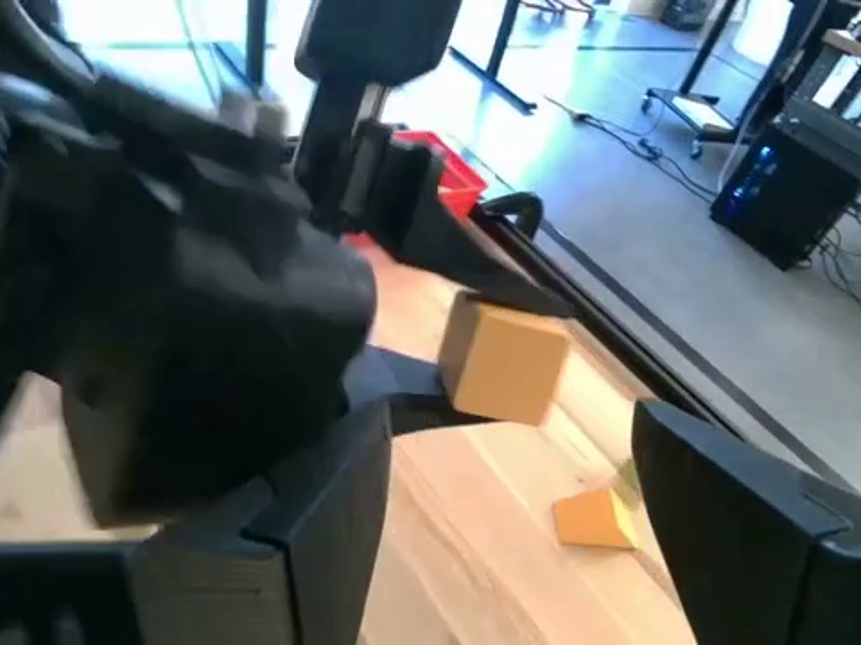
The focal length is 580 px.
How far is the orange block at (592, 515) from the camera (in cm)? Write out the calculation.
Actual span ≈ 3.5 cm
Edges: (588, 491), (599, 546)
Span in pixels = sqrt((599 - 588)^2 + (546 - 491)^2) = 56 px
Depth = focal length * actual span / span in pixels = 580 * 3.5 / 56 = 36.2 cm
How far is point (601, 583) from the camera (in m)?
0.376
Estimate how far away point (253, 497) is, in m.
0.068
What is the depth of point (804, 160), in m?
2.601
